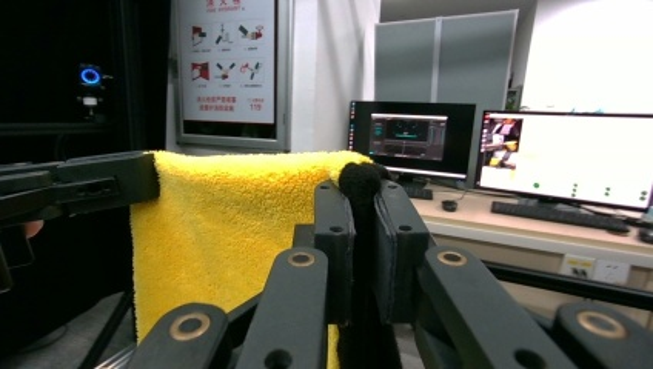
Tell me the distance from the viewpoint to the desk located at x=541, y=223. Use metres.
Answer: Seen from the camera, the desk located at x=541, y=223 lies at a depth of 1.22m.
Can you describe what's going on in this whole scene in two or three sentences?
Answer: Dark mechanical grippers are holding up a fuzzy yellow cloth with a black part at one side. Behind it is an office-like room with two lit monitors, keyboards and a mouse on a desk. A framed poster with red pictures and writing hangs on the wall.
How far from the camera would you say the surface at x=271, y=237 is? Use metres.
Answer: From the lens, the surface at x=271, y=237 is about 0.14m away.
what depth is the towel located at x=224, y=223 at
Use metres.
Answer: Seen from the camera, the towel located at x=224, y=223 lies at a depth of 0.16m.
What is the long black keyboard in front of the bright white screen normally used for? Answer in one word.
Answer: Typing
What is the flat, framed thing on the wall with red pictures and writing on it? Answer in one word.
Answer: Poster
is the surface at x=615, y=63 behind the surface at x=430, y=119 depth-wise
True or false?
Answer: true
